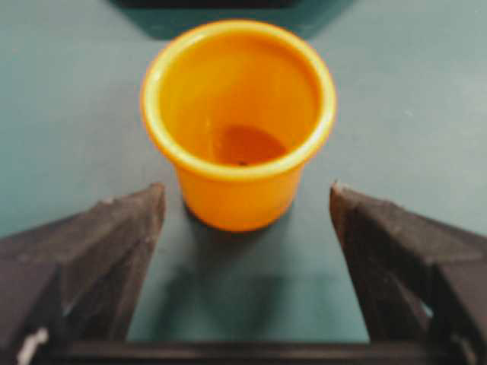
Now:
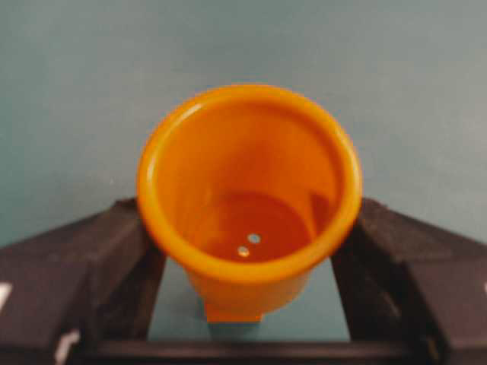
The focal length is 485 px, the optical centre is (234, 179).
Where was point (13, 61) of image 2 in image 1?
out of view
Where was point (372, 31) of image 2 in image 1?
[444, 113]
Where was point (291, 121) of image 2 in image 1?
moved
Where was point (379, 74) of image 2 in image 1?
[460, 194]
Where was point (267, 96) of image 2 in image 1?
moved
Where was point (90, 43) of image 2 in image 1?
[17, 148]
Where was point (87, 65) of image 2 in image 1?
[12, 190]
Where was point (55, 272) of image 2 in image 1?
on the gripper
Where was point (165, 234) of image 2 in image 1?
moved
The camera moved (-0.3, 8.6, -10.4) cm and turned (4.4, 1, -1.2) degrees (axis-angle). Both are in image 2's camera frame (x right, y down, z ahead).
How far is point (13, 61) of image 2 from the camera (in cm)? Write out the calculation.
Same point in image 1: out of view, so can't triangulate
Estimated depth ≈ 29.5 cm
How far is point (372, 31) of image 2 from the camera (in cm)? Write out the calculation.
Same point in image 1: (444, 113)
Lens distortion: small
Without the rotation = (444, 113) rotated by (-4.4, -1, 1.2) degrees = (434, 155)
Parallax in y = 155 - 31 = 124 px
Pixels from centre = 155 - 179 = -24 px
Depth = (focal length · move down - pixels from centre · move ahead) / parallax = (485 · 8.6 - (-24) · (-10.4)) / 124 = (4171 - 249.6) / 124 = 3921.4 / 124 = 31.6 cm
